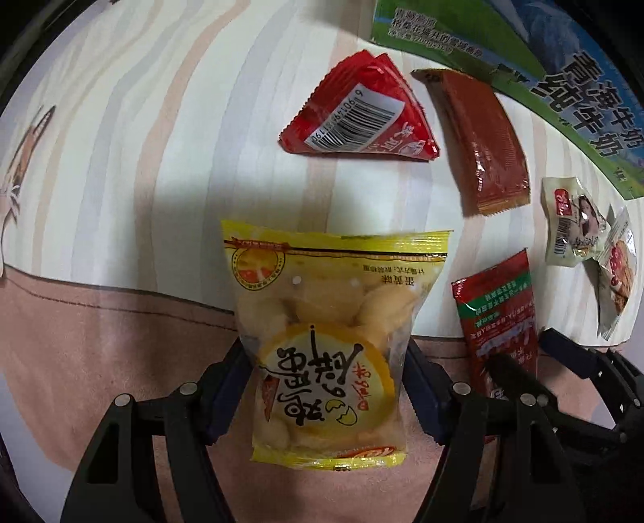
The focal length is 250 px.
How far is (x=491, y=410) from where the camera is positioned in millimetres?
61

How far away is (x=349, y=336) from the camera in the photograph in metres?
0.091

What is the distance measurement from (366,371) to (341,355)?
0.043 ft

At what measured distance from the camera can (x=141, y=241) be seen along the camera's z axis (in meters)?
0.106

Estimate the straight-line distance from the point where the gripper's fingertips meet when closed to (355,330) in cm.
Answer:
4.3

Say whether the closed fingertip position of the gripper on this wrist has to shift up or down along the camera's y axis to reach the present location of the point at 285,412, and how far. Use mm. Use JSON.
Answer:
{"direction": "down", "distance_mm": 26}

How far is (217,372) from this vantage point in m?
0.084

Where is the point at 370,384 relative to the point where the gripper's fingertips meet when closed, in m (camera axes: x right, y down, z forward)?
(0.019, 0.011, -0.037)

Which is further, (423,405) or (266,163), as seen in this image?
(266,163)

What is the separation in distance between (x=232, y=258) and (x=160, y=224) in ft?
0.170

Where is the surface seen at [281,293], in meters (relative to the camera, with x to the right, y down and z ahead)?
(-0.017, 0.008, 0.094)

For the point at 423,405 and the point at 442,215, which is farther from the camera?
the point at 442,215

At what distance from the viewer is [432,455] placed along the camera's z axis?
12.5 cm

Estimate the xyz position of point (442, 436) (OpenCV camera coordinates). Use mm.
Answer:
(38, 54, 61)

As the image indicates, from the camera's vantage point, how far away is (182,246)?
107 mm

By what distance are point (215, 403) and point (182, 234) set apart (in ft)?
0.264

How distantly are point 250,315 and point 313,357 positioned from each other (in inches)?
1.19

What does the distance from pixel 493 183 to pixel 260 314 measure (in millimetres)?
125

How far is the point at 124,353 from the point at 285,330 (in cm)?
11.6

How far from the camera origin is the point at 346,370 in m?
0.093

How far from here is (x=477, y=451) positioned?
4.4 centimetres

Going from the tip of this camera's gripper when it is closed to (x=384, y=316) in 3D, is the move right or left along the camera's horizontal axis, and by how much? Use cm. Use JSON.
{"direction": "right", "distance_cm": 2.4}

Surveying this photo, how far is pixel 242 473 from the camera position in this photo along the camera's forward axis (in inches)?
4.68

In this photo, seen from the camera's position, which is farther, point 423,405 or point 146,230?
point 146,230

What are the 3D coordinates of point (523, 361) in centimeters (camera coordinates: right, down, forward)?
(12.6, 5.6, 11.1)
